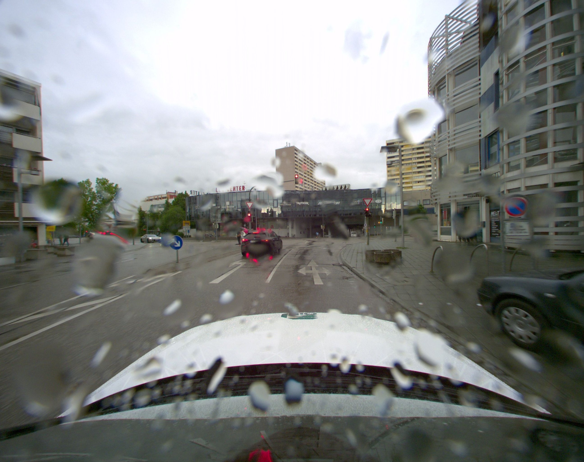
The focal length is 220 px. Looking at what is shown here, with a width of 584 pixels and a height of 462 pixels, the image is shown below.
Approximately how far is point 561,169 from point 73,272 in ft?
62.6

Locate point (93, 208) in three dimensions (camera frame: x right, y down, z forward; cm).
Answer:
(-2693, -283, 2901)

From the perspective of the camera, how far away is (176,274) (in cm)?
724

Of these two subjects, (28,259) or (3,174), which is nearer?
(28,259)

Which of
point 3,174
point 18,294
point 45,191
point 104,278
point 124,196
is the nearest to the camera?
point 18,294

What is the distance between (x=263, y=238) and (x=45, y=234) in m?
21.4

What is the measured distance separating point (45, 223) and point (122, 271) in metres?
19.0

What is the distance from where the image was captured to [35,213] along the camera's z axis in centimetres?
1848

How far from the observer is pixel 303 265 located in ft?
29.8

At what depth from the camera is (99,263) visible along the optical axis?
1129 cm

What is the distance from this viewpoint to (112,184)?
3103 centimetres

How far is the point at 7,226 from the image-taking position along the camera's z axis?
17413mm

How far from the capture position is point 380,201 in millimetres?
57082

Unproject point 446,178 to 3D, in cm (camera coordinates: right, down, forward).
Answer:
(1196, -405, 1741)

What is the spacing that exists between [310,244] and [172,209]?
68.4m

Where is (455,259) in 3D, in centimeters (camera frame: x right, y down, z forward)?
(613, 111, 841)

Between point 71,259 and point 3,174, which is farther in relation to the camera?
point 3,174

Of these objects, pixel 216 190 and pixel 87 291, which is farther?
pixel 216 190

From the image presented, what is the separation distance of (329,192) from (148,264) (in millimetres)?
54171

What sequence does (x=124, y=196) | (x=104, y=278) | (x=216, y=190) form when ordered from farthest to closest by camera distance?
(x=216, y=190) → (x=124, y=196) → (x=104, y=278)

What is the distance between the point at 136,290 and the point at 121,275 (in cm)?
300

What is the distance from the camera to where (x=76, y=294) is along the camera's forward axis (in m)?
5.17

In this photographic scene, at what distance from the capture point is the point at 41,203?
18.9m
